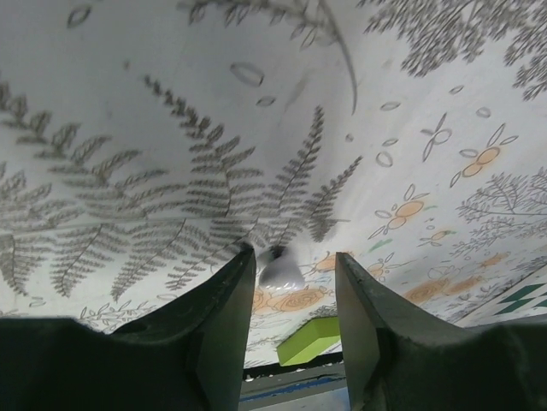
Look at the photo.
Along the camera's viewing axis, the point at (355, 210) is 14.4cm out.
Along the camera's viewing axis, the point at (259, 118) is 9.7cm out.
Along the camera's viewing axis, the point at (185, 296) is 9.2cm out.
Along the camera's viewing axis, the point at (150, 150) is 9.6cm out.
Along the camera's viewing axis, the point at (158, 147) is 9.6cm out.
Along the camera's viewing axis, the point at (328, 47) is 8.5cm out.
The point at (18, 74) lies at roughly 7.4cm from the camera.
